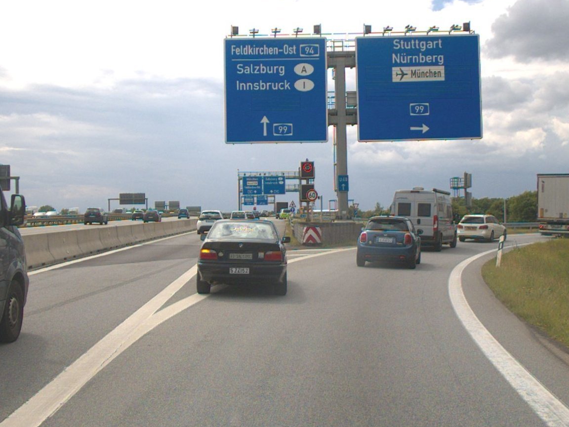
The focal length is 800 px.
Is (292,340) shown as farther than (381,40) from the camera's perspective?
No

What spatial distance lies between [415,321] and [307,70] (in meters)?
34.4

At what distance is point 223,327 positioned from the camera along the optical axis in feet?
34.6

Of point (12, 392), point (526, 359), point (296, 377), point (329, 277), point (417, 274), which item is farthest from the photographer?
point (417, 274)

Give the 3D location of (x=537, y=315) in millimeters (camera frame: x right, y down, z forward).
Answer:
(3709, 1422, 11843)

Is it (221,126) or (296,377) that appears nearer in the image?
(296,377)

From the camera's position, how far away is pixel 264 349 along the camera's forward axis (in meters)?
8.93

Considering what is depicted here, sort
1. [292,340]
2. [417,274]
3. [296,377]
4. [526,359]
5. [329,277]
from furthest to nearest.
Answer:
1. [417,274]
2. [329,277]
3. [292,340]
4. [526,359]
5. [296,377]

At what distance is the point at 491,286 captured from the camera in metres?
17.5

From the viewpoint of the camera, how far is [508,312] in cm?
1291

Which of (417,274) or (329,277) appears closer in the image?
(329,277)

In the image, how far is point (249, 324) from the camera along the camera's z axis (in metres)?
10.9

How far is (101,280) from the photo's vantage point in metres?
17.5

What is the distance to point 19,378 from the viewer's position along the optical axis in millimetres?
7135

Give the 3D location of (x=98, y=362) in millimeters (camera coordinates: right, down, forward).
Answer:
(-1884, 1436, 8010)

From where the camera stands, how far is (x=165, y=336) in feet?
31.8

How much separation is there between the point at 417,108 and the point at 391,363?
125 ft

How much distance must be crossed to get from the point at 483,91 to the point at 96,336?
38696mm

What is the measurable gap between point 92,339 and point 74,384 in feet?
8.11

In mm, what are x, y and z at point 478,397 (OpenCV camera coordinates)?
(1632, 1474, 6766)

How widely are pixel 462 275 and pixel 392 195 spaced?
13422 mm

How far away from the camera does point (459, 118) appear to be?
45.1 m

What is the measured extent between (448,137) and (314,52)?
8761 millimetres
